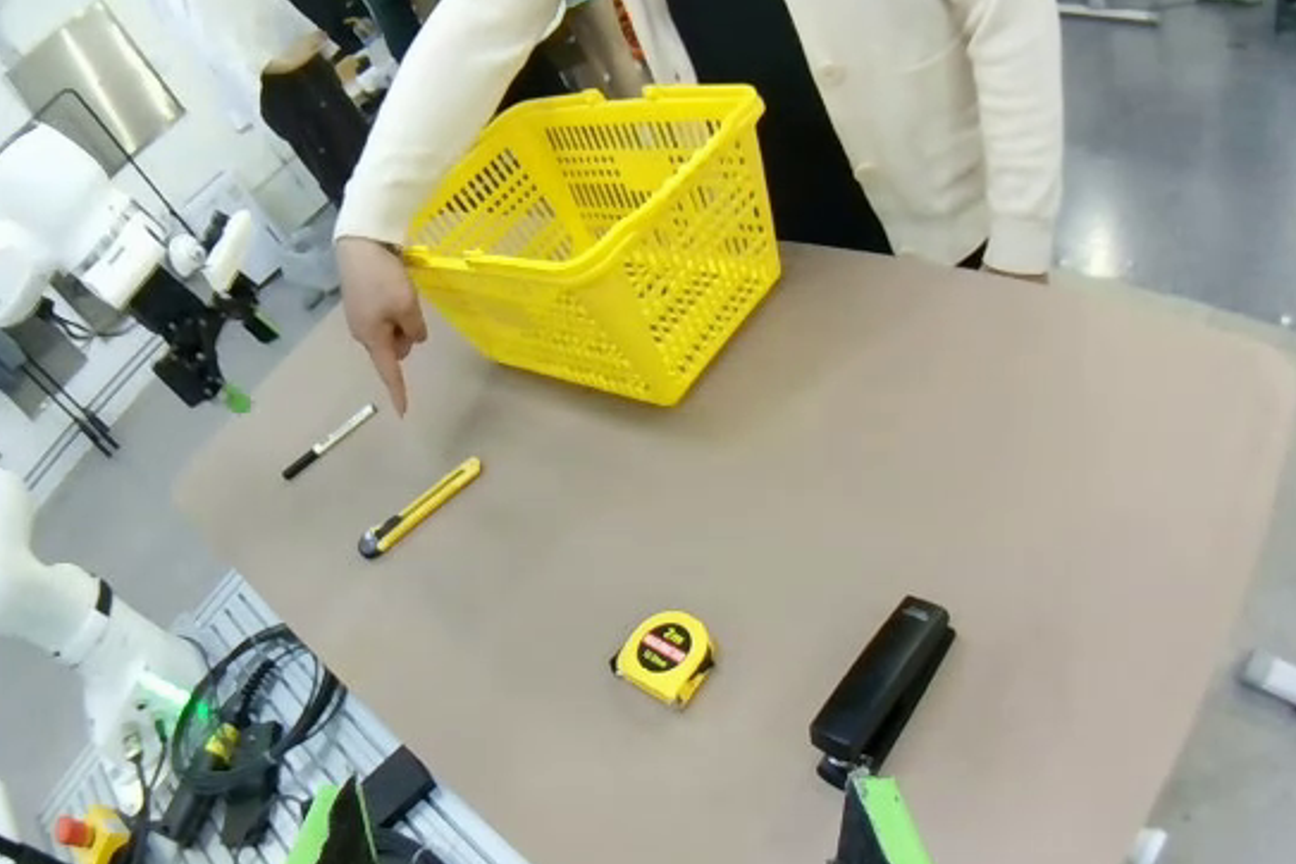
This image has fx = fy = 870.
For the yellow basket, is its width over 20 inches? Return JSON. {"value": false}
the depth at the yellow basket in inches? Return JSON. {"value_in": 24.5}
